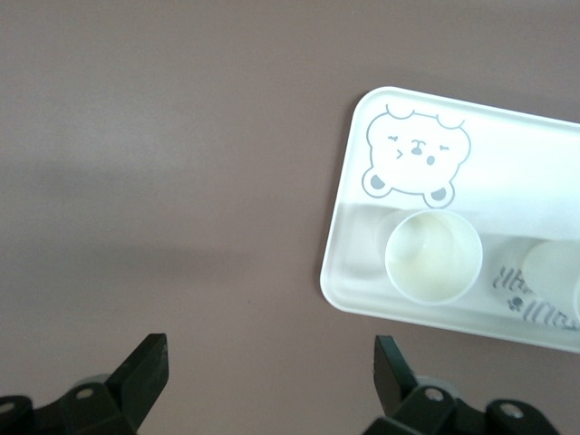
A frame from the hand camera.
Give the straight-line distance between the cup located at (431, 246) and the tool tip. 9.7 inches.
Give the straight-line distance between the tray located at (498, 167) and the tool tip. 11.9 inches.
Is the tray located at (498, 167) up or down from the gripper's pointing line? Up.
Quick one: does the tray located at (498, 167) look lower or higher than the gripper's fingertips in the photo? Higher.
